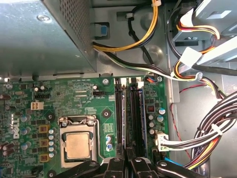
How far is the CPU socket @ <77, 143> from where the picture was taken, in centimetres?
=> 18.8
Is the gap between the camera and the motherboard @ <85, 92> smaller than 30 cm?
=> Yes
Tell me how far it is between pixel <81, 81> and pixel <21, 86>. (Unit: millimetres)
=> 81
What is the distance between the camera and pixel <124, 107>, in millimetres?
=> 179
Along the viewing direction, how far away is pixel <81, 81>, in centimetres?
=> 20.0
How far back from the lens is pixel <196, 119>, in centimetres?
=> 21.1
